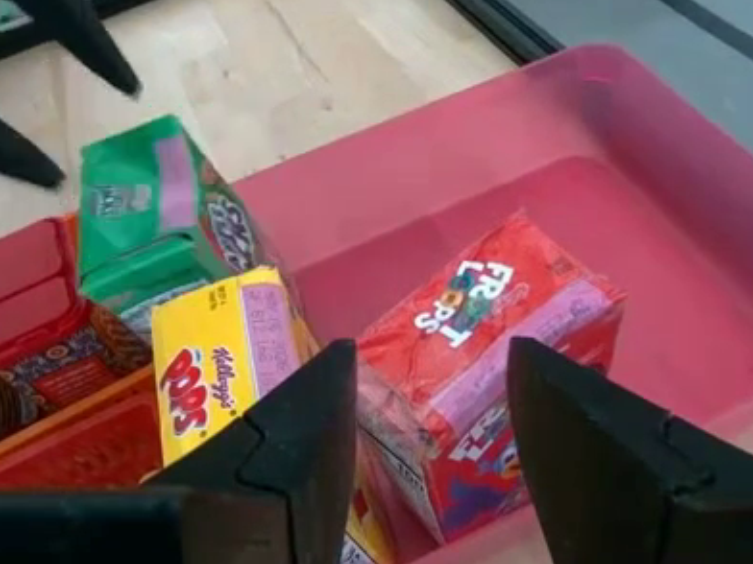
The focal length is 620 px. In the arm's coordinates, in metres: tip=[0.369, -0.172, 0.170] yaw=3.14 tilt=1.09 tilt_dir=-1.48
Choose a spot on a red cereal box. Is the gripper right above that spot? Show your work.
Red cereal box: pixel (513, 290)
Spot straight below the gripper: (465, 540)
Offset right in the image: about 0.020 m
Offset up in the image: about 0.043 m
Image right, in the arm's axes = (cos(yaw), sin(yaw)) = (cos(3.14), sin(3.14)) = (-1.000, 0.002)
Image up, in the arm's axes = (-sin(yaw), cos(yaw)) = (-0.002, -1.000)
Move = offset right * image right + offset up * image up = 0.020 * (-1.000, 0.002) + 0.043 * (-0.002, -1.000) = (-0.020, -0.043) m
New position = tip + move = (0.369, -0.172) + (-0.020, -0.043) = (0.349, -0.215) m
Length of the move = sqrt((-0.020)^2 + (-0.043)^2) = 0.047 m
Lined up (within 0.02 m)? 0.047 >= 0.02, so no
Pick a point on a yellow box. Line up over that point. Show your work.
Yellow box: pixel (233, 338)
Spot straight below the gripper: (465, 540)
Offset right in the image: about -0.054 m
Offset up in the image: about 0.034 m
Image right, in the arm's axes = (cos(yaw), sin(yaw)) = (cos(3.14), sin(3.14)) = (-1.000, 0.002)
Image up, in the arm's axes = (-sin(yaw), cos(yaw)) = (-0.002, -1.000)
Move = offset right * image right + offset up * image up = -0.054 * (-1.000, 0.002) + 0.034 * (-0.002, -1.000) = (0.054, -0.034) m
New position = tip + move = (0.369, -0.172) + (0.054, -0.034) = (0.423, -0.206) m
Length of the move = sqrt(0.054^2 + (-0.034)^2) = 0.064 m
Lined up before moving (within 0.02 m)? 0.064 >= 0.02, so no
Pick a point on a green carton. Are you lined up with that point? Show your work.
Green carton: pixel (168, 240)
Spot straight below the gripper: (465, 540)
Offset right in the image: about -0.082 m
Offset up in the image: about 0.077 m
Image right, in the arm's axes = (cos(yaw), sin(yaw)) = (cos(3.14), sin(3.14)) = (-1.000, 0.002)
Image up, in the arm's axes = (-sin(yaw), cos(yaw)) = (-0.002, -1.000)
Move = offset right * image right + offset up * image up = -0.082 * (-1.000, 0.002) + 0.077 * (-0.002, -1.000) = (0.082, -0.077) m
New position = tip + move = (0.369, -0.172) + (0.082, -0.077) = (0.451, -0.249) m
Length of the move = sqrt(0.082^2 + (-0.077)^2) = 0.112 m
Lined up (within 0.02 m)? 0.112 >= 0.02, so no
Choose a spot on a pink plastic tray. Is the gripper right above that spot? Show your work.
Pink plastic tray: pixel (569, 141)
Spot straight below the gripper: (465, 540)
Offset right in the image: about 0.077 m
Offset up in the image: about 0.219 m
Image right, in the arm's axes = (cos(yaw), sin(yaw)) = (cos(3.14), sin(3.14)) = (-1.000, 0.002)
Image up, in the arm's axes = (-sin(yaw), cos(yaw)) = (-0.002, -1.000)
Move = offset right * image right + offset up * image up = 0.077 * (-1.000, 0.002) + 0.219 * (-0.002, -1.000) = (-0.077, -0.219) m
New position = tip + move = (0.369, -0.172) + (-0.077, -0.219) = (0.292, -0.391) m
Length of the move = sqrt((-0.077)^2 + (-0.219)^2) = 0.232 m
Lined up (within 0.02 m)? 0.232 >= 0.02, so no
